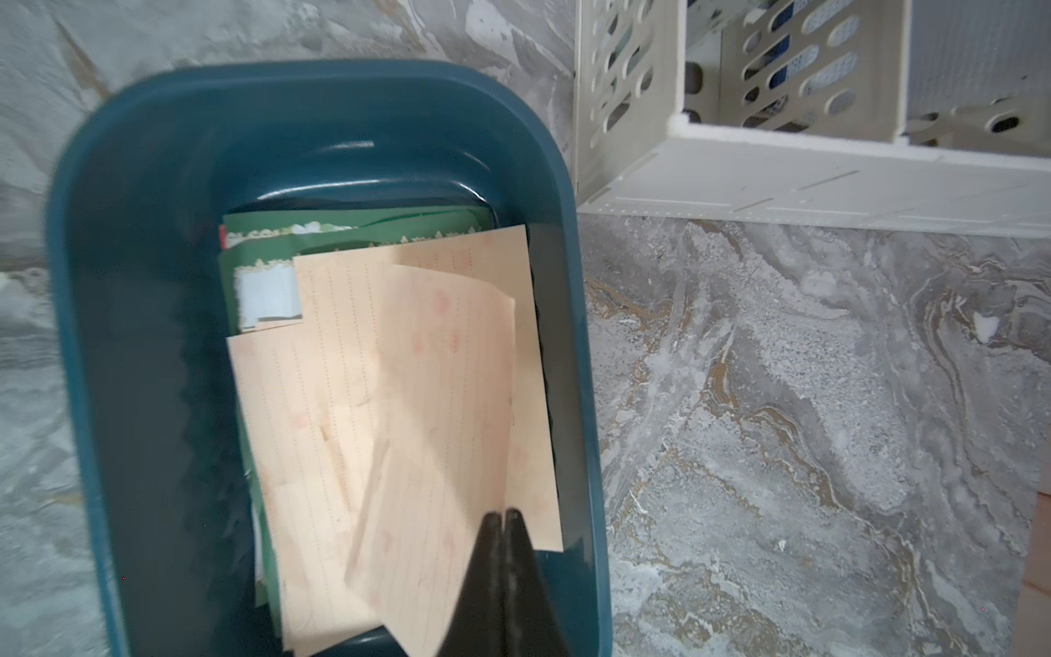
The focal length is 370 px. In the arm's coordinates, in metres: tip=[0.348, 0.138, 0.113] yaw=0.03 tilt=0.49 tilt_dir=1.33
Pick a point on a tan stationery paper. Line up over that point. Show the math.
Tan stationery paper: pixel (487, 256)
Going straight down, the gripper lands at: (479, 424)
Error right in the image ≈ 0.000 m
Error up in the image ≈ 0.080 m
Image right, in the arm's axes = (cos(yaw), sin(yaw)) = (cos(0.03), sin(0.03)) = (1.000, 0.030)
Image up, in the arm's axes = (-sin(yaw), cos(yaw)) = (-0.030, 1.000)
Move = error right × image right + error up × image up = 0.000 × (1.000, 0.030) + 0.080 × (-0.030, 1.000) = (-0.002, 0.080) m
New position = tip + move = (0.348, 0.138) + (-0.002, 0.080) = (0.346, 0.218) m
Distance to move = √((-0.002)² + 0.080²) = 0.080 m
Lined up to begin with (within 0.02 m)? 0.080 ≥ 0.02, so no
